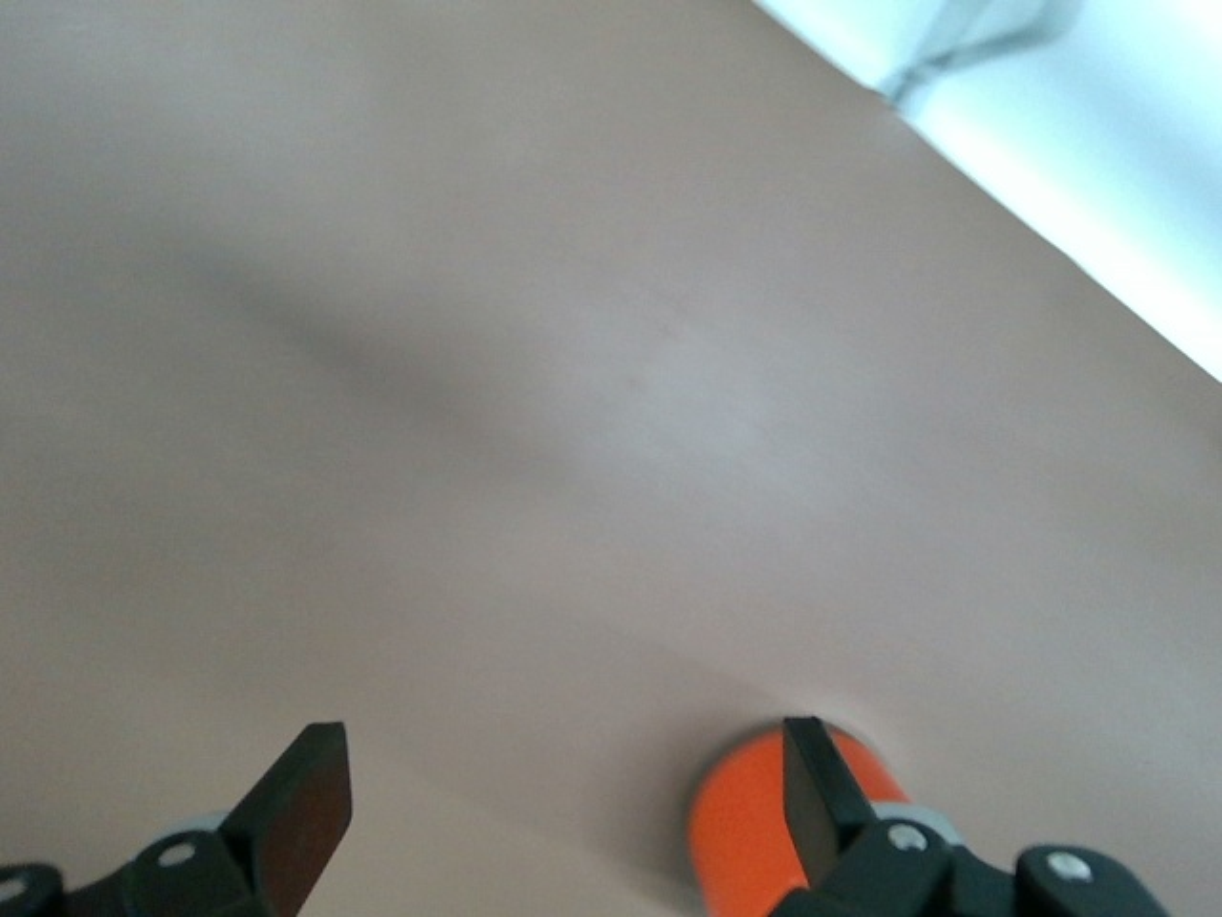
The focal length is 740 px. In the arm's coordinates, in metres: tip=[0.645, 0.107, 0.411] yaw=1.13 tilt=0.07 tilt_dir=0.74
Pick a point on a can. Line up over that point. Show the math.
Can: at (755, 841)
Spot straight below the gripper: (563, 464)
Offset right in the picture ≈ 0.128 m
Offset up in the picture ≈ -0.257 m
Picture right, in the arm's axes = (cos(yaw), sin(yaw)) = (cos(1.13), sin(1.13)) = (0.427, 0.904)
Picture up, in the arm's axes = (-sin(yaw), cos(yaw)) = (-0.904, 0.427)
Move = offset right × picture right + offset up × picture up = 0.128 × (0.427, 0.904) + (-0.257) × (-0.904, 0.427) = (0.287, 0.006) m
Goal = tip + move = (0.645, 0.107) + (0.287, 0.006) = (0.932, 0.113) m
Length of the move = √(0.287² + 0.006²) = 0.287 m
Lined up before the move (within 0.02 m)? 0.287 ≥ 0.02, so no
